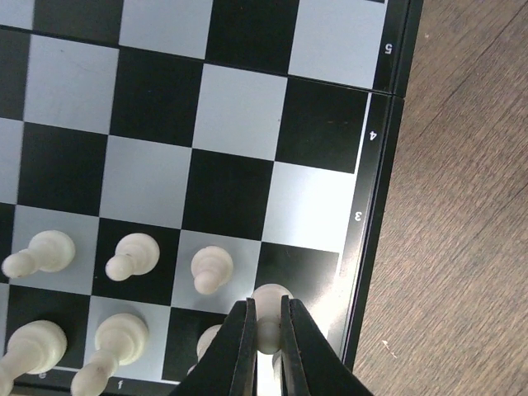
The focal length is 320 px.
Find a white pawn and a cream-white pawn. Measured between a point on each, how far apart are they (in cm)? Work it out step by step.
White pawn: pixel (50, 252), depth ≈ 11.6 cm
Cream-white pawn: pixel (211, 264), depth ≈ 11.7 cm
Gap across the image ≈ 5.8 cm
Depth gap = 11.7 − 11.6 = 0.1 cm
Straight-line distance = √(gap across the image² + depth gap²) = √(5.8² + 0.1²) = 5.8 cm
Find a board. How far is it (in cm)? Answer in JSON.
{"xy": [196, 124], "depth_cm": 12.1}
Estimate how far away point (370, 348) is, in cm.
15.1
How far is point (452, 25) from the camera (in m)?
0.137
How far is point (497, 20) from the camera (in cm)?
13.8
